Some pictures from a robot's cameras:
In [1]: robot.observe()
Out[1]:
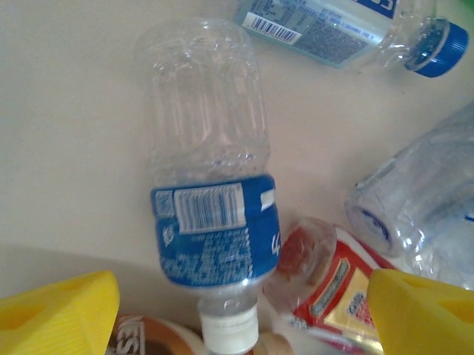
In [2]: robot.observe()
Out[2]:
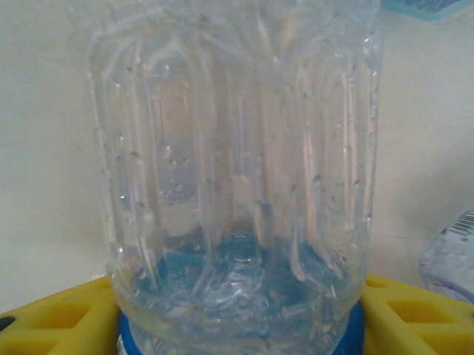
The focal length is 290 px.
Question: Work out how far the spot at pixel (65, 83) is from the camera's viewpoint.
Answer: 97 mm

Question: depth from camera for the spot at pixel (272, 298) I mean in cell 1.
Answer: 170 mm

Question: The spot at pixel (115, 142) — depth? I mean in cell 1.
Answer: 171 mm

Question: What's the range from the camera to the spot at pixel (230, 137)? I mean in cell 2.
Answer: 98 mm

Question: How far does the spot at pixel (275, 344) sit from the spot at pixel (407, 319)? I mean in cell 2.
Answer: 36 mm

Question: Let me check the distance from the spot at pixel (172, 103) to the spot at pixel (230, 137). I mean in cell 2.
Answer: 23 mm

